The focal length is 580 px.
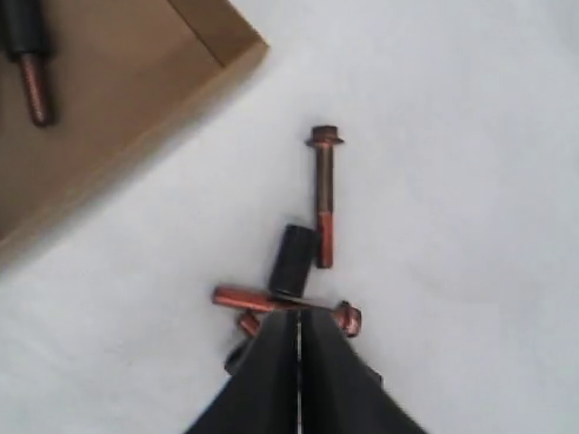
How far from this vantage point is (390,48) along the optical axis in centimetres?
31.9

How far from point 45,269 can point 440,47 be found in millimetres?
238

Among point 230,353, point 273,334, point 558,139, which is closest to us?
point 273,334

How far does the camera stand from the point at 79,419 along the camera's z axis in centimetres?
25.5

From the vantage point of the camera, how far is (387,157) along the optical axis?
314 mm

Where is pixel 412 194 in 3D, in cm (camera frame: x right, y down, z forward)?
(6.7, -1.2, 31.7)

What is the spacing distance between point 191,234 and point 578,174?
0.240 m

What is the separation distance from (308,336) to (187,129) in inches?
7.62

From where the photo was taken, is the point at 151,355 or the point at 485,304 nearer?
the point at 151,355

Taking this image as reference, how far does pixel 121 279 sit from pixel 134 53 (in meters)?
0.104

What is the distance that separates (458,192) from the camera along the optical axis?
1.074ft

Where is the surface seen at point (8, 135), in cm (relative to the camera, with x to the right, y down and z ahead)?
(-11.9, -3.5, 24.8)

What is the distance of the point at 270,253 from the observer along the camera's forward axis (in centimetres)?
28.8

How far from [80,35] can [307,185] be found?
0.127 m

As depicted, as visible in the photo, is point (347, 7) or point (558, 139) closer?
point (347, 7)

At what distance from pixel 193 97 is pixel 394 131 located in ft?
0.426

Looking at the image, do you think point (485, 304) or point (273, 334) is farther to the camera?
point (485, 304)

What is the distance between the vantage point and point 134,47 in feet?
0.879

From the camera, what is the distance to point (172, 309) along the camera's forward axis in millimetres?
270

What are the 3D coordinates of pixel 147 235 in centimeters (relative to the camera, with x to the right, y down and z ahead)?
(-6.5, 0.9, 26.9)

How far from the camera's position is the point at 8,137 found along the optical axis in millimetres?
248

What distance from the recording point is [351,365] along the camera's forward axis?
9.3 cm

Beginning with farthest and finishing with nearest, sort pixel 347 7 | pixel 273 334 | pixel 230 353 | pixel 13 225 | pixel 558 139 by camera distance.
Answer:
pixel 558 139, pixel 347 7, pixel 230 353, pixel 13 225, pixel 273 334
